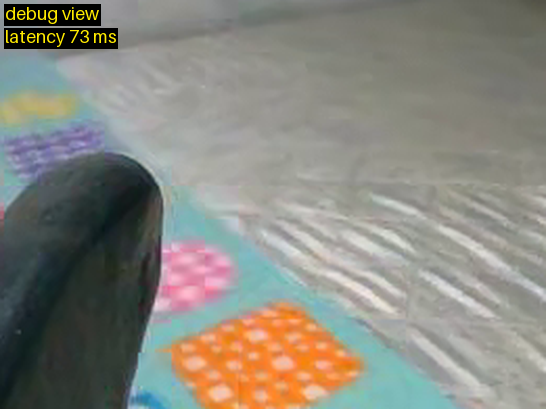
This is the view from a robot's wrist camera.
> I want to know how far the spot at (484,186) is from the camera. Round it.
98 centimetres
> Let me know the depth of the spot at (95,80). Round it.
128 centimetres
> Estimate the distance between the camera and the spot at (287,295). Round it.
79 centimetres
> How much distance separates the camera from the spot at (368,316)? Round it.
76 centimetres
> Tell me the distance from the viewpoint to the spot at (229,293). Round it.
80 centimetres
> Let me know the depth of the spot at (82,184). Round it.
9 centimetres
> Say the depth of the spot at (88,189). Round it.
9 centimetres
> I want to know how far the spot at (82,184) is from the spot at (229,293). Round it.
71 centimetres
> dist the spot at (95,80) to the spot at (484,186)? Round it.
61 centimetres
